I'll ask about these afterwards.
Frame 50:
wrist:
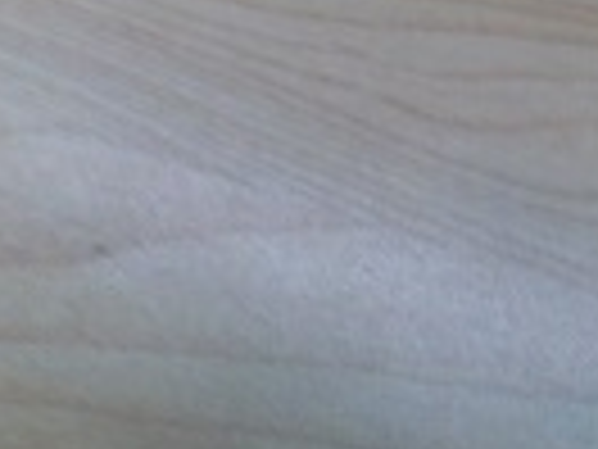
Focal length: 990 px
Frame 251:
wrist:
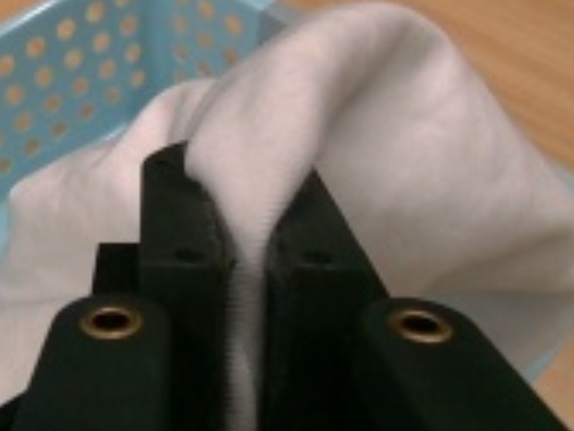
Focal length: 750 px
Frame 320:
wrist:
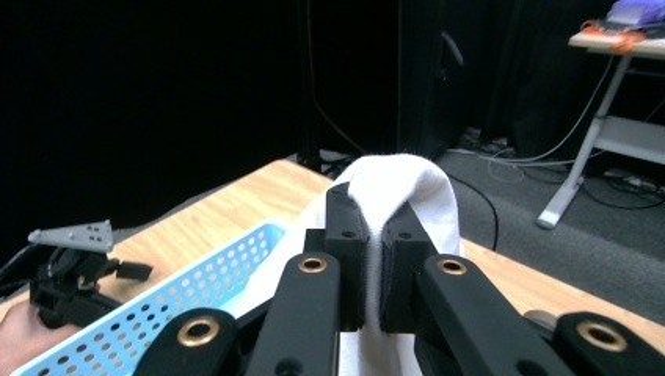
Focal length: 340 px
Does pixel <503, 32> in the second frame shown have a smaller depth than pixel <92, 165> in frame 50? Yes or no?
no
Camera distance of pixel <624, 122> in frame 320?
roughly 56.0 in
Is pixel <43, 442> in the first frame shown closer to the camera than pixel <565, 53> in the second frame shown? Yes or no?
yes
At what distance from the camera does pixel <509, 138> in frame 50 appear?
roughly 6.3 in
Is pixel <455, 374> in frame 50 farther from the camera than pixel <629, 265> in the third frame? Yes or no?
no
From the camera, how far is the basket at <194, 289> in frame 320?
roughly 15.3 in
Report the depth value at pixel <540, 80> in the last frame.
roughly 66.2 in
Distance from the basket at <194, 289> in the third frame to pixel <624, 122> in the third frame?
roughly 69.9 in
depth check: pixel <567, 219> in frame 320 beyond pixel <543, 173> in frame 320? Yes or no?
no
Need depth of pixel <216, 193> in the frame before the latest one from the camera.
roughly 3.7 in
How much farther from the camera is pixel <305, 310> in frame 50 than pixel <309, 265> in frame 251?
2.7 in
